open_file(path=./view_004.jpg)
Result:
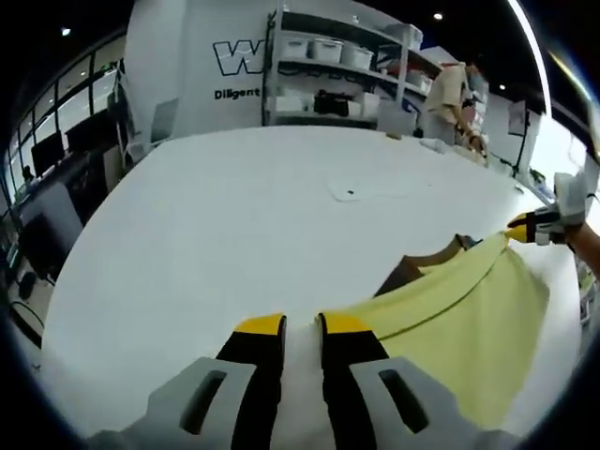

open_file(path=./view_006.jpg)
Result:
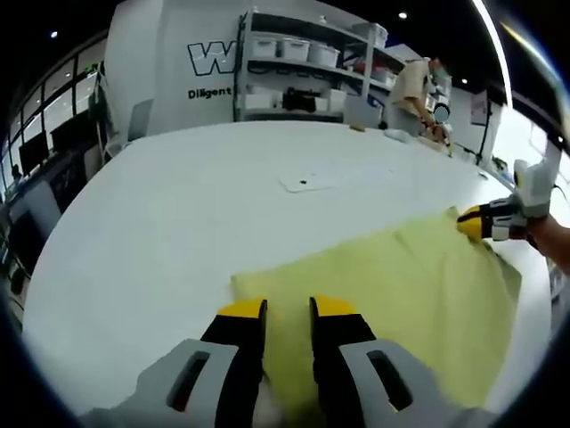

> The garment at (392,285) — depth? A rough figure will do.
Around 136 millimeters.
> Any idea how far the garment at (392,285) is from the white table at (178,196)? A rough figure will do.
About 276 millimeters apart.
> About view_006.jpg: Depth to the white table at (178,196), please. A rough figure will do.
Roughly 233 millimeters from the viewpoint.
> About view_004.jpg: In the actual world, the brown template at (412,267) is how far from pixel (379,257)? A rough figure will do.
They're about 39 millimeters apart.
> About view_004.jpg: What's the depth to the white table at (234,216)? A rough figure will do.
That's 241 millimeters.
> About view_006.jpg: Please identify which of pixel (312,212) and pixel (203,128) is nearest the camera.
It looks like pixel (312,212) is nearer.
